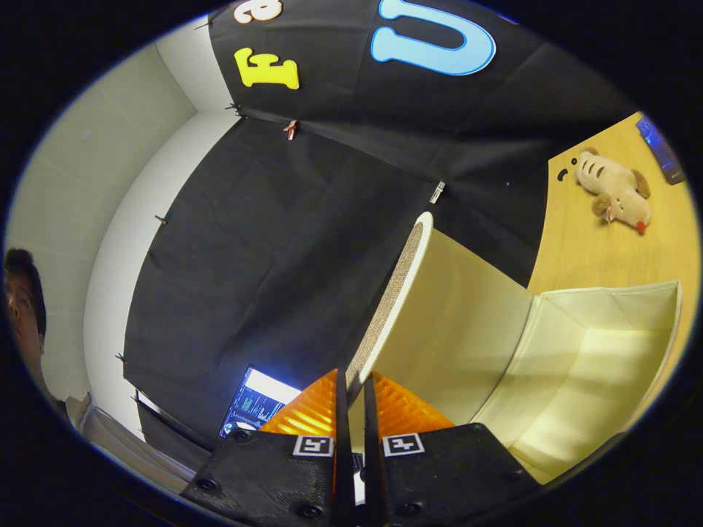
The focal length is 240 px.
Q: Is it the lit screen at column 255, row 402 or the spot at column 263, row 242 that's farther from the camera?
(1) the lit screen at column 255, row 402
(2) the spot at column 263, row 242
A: (2) the spot at column 263, row 242
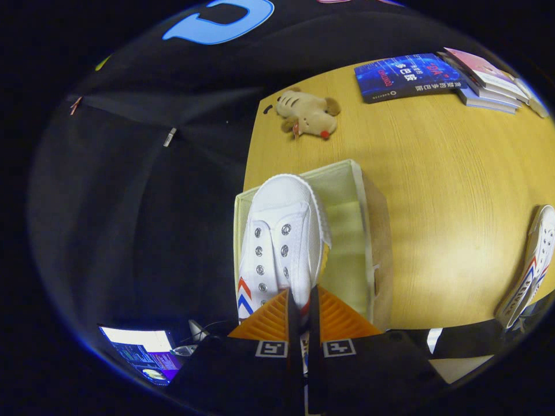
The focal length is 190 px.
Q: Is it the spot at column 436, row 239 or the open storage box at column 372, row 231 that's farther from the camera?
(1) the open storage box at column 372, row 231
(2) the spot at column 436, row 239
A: (2) the spot at column 436, row 239
